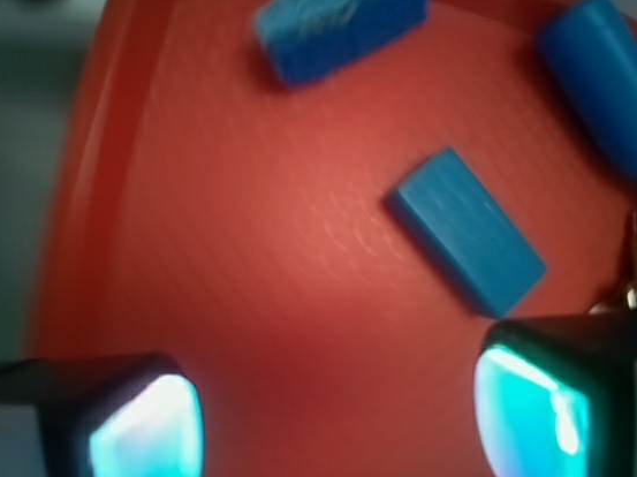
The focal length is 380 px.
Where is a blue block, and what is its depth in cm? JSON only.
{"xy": [468, 229], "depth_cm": 13.9}
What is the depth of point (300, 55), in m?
0.13
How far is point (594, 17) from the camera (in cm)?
14.3
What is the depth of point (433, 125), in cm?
15.7
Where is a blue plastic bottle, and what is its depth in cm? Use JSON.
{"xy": [621, 88], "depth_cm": 14.6}
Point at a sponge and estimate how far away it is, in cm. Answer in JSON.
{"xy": [343, 17], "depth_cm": 13.0}
